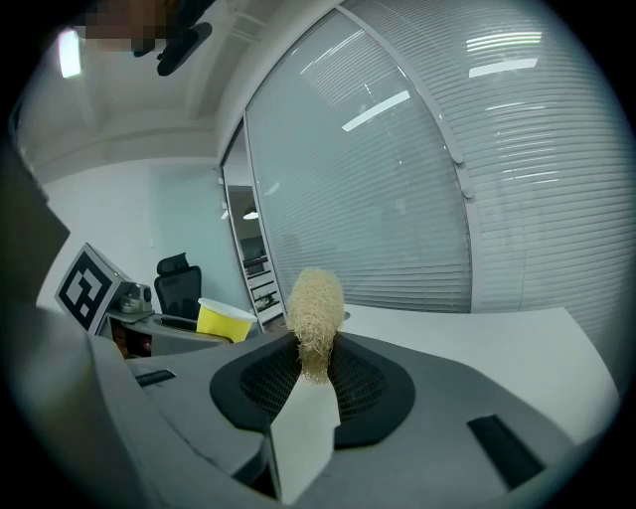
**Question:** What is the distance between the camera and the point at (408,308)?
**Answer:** 17.5 in.

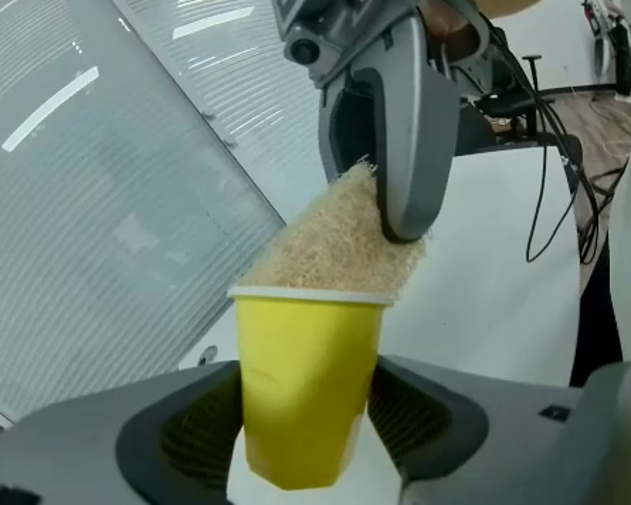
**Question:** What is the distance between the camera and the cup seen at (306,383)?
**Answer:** 3.1 in.

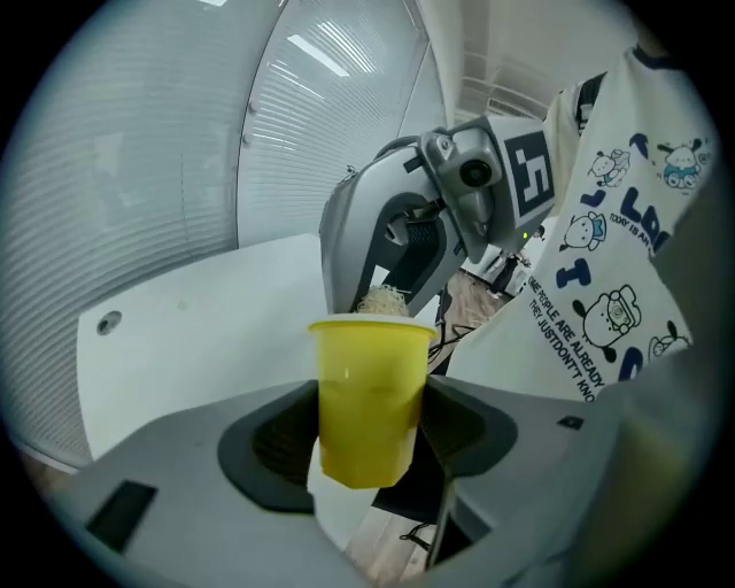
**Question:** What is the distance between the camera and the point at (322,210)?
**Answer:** 30.8 in.

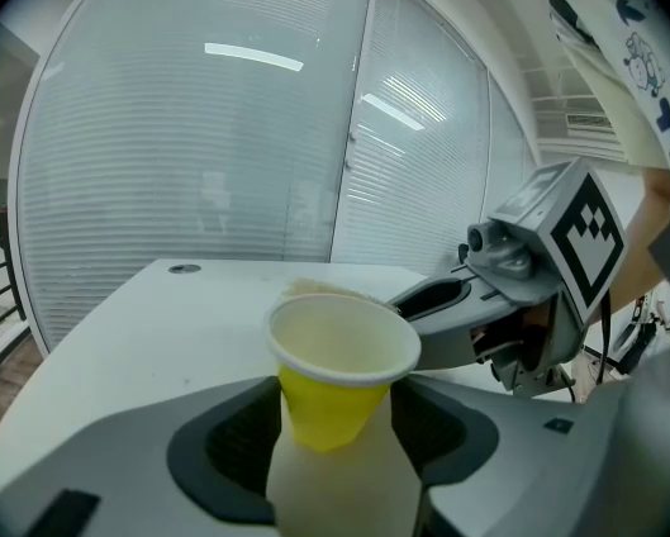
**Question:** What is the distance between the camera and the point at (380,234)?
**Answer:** 28.0 in.

